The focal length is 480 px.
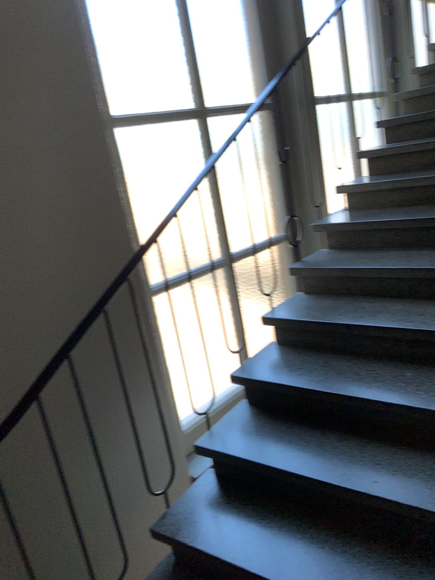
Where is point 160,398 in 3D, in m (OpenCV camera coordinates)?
(-0.26, 0.54, 2.27)

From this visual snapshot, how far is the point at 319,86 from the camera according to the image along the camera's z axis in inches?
145

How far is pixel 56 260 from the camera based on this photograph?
1857 millimetres

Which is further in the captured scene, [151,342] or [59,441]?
[151,342]

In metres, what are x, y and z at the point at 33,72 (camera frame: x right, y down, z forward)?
(-0.66, -0.76, 1.75)

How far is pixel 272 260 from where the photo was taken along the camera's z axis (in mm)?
3162

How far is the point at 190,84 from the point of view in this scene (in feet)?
8.61

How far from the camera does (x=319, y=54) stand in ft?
12.0

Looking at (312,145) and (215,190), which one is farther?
(312,145)

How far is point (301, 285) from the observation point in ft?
8.43

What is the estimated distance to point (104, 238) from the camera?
2018 millimetres

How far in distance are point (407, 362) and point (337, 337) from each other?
1.04ft

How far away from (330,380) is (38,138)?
1.46m

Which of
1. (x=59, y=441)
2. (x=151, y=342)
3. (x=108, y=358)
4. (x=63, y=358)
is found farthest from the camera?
(x=151, y=342)

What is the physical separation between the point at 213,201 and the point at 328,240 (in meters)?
0.83

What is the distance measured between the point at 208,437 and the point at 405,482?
30.7 inches

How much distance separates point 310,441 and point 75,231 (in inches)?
48.2

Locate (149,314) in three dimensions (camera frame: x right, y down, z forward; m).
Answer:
(-0.30, 0.14, 2.19)

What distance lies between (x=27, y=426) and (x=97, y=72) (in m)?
1.41

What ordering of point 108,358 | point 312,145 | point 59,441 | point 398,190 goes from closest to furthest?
point 59,441, point 108,358, point 398,190, point 312,145

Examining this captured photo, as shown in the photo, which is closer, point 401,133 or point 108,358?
point 108,358

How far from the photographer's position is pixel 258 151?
3.20 m

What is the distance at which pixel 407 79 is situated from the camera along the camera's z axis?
3.56 m
